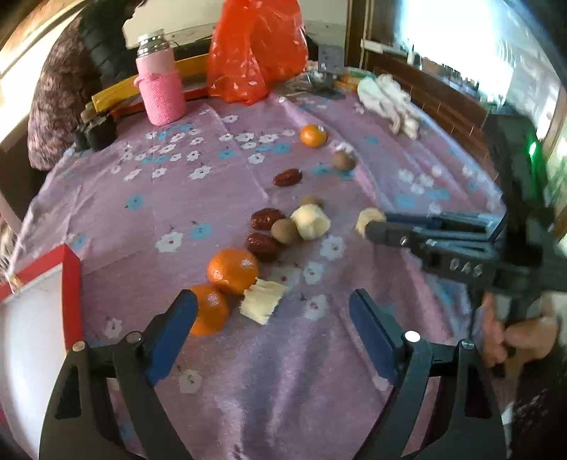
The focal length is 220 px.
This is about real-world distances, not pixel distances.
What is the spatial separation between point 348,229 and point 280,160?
120mm

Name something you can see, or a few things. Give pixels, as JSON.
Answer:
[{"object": "red-rimmed tray", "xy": [71, 280]}]

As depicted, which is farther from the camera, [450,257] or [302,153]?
[302,153]

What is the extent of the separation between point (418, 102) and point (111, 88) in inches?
48.60

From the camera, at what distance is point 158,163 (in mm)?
260

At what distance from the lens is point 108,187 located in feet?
0.78

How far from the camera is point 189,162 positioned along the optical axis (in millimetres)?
256

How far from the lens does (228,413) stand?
10.4cm

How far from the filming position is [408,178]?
0.794ft

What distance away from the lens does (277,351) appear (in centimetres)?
13.3

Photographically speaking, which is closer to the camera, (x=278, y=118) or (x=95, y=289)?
(x=95, y=289)

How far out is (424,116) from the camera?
34.9 centimetres

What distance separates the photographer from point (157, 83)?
10.45 inches

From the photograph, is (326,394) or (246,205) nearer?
(326,394)

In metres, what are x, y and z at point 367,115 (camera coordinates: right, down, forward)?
(0.175, -0.217, 0.336)

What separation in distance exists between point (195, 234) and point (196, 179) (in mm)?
78

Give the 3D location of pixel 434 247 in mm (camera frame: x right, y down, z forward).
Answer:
(91, 8, 99)

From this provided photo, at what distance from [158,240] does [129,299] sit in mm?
63
